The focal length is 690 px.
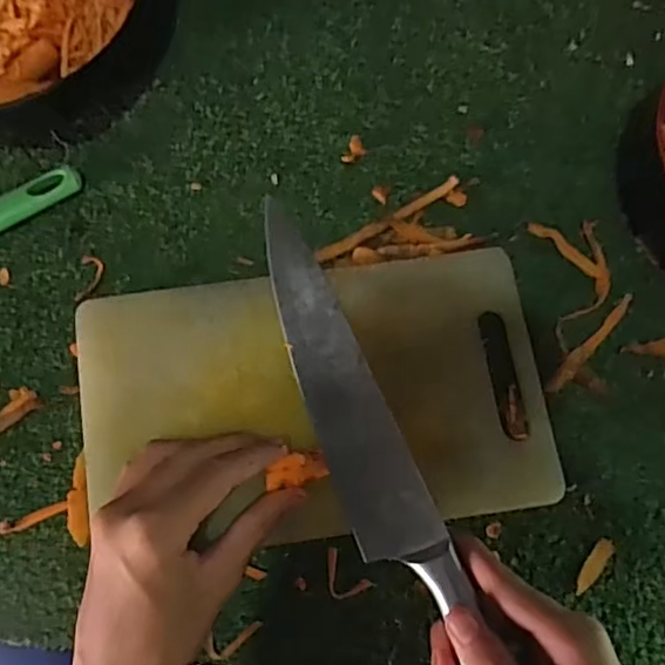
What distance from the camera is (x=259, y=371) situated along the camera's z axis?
0.371m

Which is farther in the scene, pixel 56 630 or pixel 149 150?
pixel 149 150

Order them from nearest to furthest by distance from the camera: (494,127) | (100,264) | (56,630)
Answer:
(56,630), (100,264), (494,127)

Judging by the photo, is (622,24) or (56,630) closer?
(56,630)

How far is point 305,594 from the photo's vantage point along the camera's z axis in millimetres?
331

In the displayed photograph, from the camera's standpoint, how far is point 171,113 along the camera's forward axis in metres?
0.448

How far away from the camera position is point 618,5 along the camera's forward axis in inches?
19.46

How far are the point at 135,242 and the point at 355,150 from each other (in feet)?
0.468

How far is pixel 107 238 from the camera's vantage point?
414 mm

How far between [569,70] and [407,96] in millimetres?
106

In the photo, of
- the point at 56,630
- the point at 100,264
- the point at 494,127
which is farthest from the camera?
the point at 494,127

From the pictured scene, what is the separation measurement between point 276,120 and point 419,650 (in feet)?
1.046

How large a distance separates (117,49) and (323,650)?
0.383 meters

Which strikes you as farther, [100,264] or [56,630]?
[100,264]

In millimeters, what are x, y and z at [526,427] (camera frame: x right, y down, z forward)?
(104, 54, 367)

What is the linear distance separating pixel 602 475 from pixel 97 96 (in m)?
0.374

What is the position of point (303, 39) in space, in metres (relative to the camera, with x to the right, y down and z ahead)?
(-0.019, -0.179, 0.468)

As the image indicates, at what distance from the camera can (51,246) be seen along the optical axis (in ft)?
1.346

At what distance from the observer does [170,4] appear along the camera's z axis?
1.575 feet

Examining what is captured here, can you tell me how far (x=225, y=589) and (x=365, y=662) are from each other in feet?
0.268

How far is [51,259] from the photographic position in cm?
40.7

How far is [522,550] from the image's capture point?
0.347m

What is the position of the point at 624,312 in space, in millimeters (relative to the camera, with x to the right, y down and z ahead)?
(167, -8, 403)
